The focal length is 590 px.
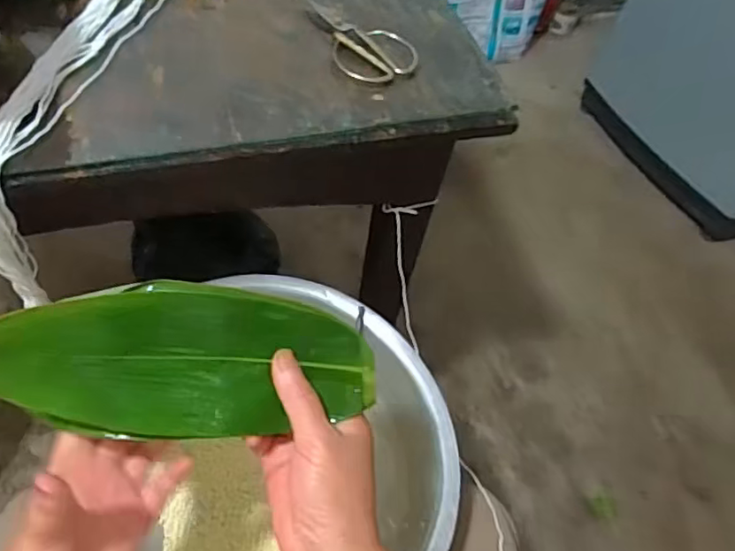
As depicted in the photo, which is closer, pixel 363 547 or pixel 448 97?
pixel 363 547

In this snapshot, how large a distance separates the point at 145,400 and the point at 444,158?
39.9cm

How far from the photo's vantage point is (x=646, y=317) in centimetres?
157.0

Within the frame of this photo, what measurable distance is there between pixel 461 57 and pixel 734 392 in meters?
1.175

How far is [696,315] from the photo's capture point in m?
1.542

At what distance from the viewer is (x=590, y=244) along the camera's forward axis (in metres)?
1.651

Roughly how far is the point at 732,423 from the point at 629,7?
1489mm

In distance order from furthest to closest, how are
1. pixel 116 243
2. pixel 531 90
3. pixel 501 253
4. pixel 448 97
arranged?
pixel 531 90, pixel 501 253, pixel 116 243, pixel 448 97

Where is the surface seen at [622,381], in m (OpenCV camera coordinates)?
(0.519, 0.219, 1.394)

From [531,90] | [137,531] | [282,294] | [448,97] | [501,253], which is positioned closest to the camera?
[137,531]

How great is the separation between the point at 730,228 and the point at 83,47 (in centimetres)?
152.9

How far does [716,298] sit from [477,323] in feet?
2.026

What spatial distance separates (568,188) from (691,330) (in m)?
0.442

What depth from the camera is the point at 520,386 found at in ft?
4.332

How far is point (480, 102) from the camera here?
56.6 cm

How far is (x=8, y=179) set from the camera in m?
0.430

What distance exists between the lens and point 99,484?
0.396m

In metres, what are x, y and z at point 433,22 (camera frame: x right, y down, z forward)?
(0.065, -0.263, 0.624)

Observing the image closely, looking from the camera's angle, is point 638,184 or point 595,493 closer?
point 595,493

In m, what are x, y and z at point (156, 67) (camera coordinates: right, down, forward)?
(-0.199, -0.197, 0.527)

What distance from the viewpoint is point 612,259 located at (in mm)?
1617

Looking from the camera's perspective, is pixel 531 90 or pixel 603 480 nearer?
pixel 603 480

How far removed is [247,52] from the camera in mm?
558
